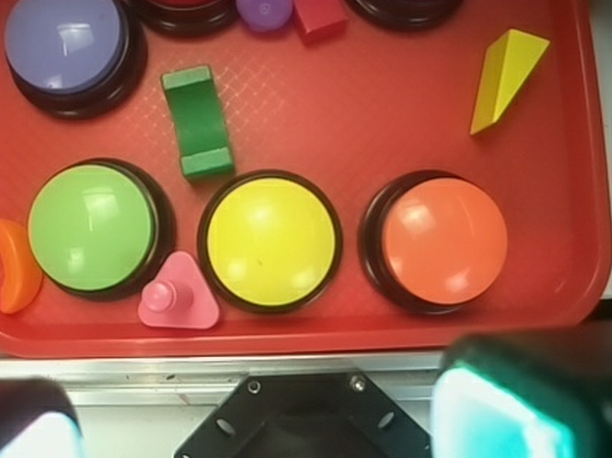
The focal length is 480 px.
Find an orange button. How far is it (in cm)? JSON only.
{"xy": [443, 240], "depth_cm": 27.0}
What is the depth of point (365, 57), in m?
0.31
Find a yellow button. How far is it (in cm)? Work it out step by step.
Pixel: (269, 240)
Edge pixels: (214, 284), (325, 198)
Apparent span = sqrt((325 - 214)^2 + (284 - 198)^2) = 140 px
Physical span ≈ 8.2 cm
Distance = focal length * physical span / apparent span = 480 * 8.2 / 140 = 28.1 cm
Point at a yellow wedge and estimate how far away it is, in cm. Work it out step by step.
Pixel: (505, 78)
Edge pixels: (473, 114), (528, 33)
Apparent span = sqrt((528 - 473)^2 + (114 - 33)^2) = 98 px
Physical span ≈ 5.7 cm
Distance = focal length * physical span / apparent span = 480 * 5.7 / 98 = 27.9 cm
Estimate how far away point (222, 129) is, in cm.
29.5
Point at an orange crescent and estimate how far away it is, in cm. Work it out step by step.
Pixel: (12, 265)
Edge pixels: (7, 220), (24, 308)
Apparent span = sqrt((24 - 7)^2 + (308 - 220)^2) = 90 px
Physical span ≈ 5.7 cm
Distance = focal length * physical span / apparent span = 480 * 5.7 / 90 = 30.4 cm
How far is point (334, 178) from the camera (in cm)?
30.3
